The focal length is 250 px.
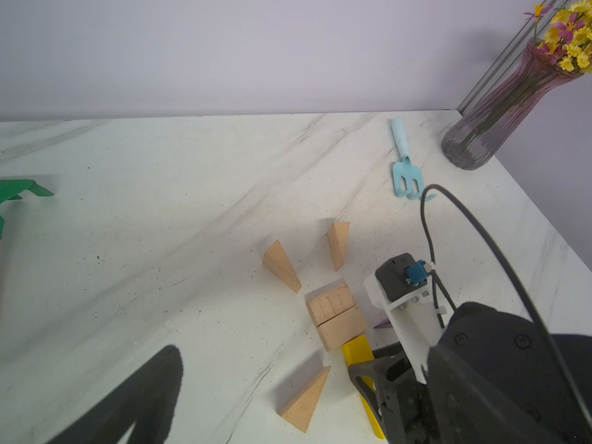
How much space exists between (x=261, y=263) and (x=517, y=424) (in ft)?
0.96

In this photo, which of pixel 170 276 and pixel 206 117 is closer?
pixel 170 276

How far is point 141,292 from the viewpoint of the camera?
290 millimetres

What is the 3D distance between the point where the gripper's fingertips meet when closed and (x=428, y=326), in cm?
16.2

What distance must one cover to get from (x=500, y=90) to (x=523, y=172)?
26.6 centimetres

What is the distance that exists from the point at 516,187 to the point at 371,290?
547 millimetres

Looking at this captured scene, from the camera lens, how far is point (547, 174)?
549mm

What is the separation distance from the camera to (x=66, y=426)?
22.7 cm

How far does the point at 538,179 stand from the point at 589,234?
0.14 metres

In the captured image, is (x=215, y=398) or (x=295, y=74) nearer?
(x=215, y=398)

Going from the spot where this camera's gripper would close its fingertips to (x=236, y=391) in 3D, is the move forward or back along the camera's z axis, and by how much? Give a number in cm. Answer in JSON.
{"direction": "forward", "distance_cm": 16.7}

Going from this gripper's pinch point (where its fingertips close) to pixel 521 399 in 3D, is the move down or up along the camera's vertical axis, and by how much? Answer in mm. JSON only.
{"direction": "down", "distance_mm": 27}

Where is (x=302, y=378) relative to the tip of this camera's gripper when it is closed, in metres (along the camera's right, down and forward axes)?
(0.004, 0.114, 0.185)

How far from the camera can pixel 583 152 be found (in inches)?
19.59

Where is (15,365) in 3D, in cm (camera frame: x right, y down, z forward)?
(-25.4, 12.2, 24.0)

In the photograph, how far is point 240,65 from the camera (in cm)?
42.6

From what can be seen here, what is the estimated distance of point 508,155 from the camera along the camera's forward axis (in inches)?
24.55

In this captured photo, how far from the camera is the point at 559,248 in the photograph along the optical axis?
483 millimetres

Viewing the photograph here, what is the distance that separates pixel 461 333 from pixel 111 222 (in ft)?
1.23

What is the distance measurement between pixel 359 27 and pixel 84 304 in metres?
0.55

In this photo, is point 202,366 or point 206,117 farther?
point 206,117

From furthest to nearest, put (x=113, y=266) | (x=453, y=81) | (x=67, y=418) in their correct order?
(x=453, y=81), (x=113, y=266), (x=67, y=418)

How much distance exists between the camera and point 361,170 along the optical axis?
1.517 feet

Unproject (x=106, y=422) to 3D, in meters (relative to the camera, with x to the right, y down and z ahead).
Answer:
(-0.047, 0.046, 0.065)

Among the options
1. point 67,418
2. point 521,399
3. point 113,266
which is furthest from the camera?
point 113,266

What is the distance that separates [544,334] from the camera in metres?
0.12

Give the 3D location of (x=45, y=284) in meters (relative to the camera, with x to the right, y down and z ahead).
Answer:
(-0.262, 0.061, 0.274)
